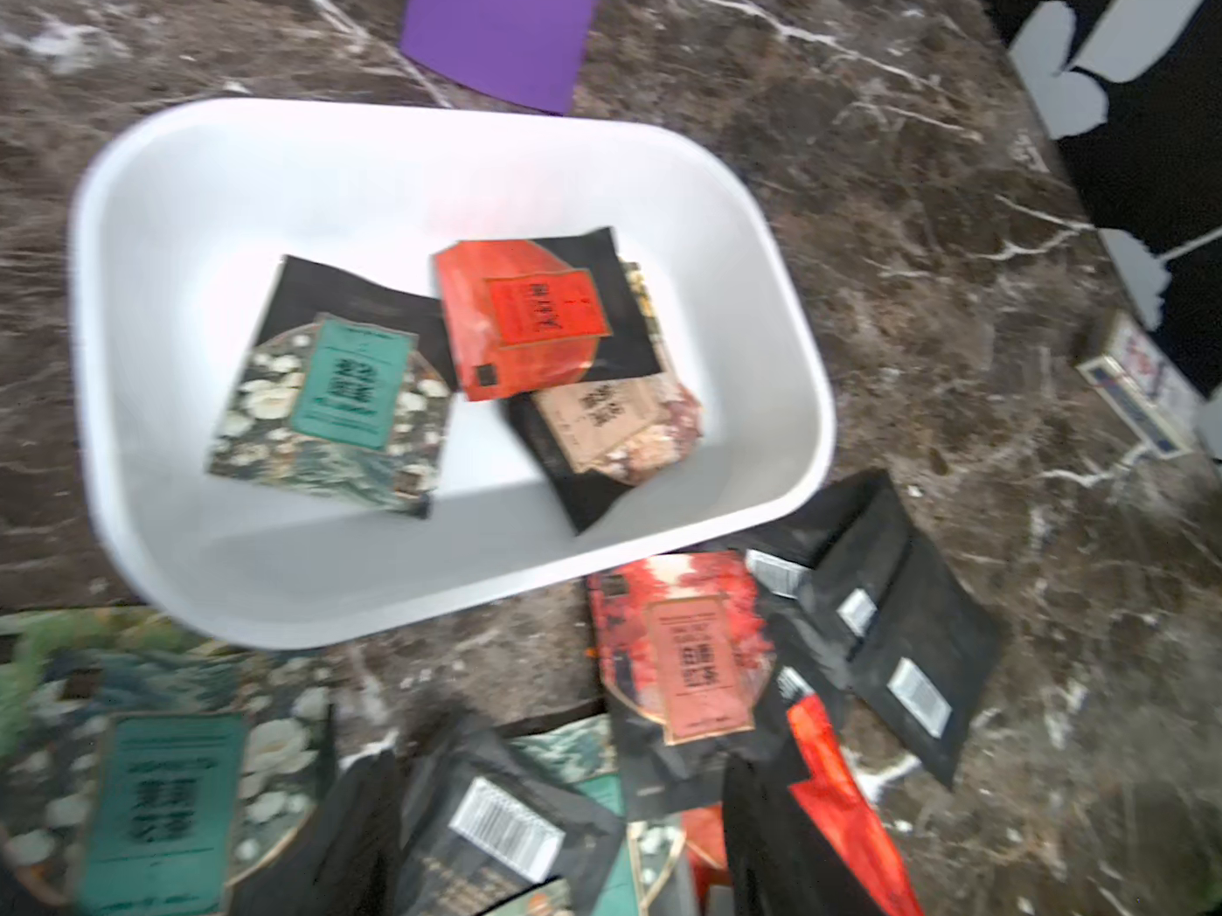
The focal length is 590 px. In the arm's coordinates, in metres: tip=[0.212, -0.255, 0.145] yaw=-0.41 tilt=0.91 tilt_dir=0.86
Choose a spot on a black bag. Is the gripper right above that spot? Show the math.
Black bag: at (505, 821)
Where the gripper would land: (450, 748)
Offset right in the image ≈ 0.020 m
Offset up in the image ≈ -0.021 m
Image right, in the arm's axes = (cos(yaw), sin(yaw)) = (cos(-0.41), sin(-0.41)) = (0.917, -0.399)
Image up, in the arm's axes = (-sin(yaw), cos(yaw)) = (0.399, 0.917)
Move = offset right × image right + offset up × image up = 0.020 × (0.917, -0.399) + (-0.021) × (0.399, 0.917) = (0.010, -0.027) m
Target = tip + move = (0.212, -0.255) + (0.010, -0.027) = (0.222, -0.282) m
Distance to move = √(0.010² + (-0.027)²) = 0.029 m
Lined up (within 0.02 m)? 0.029 ≥ 0.02, so no
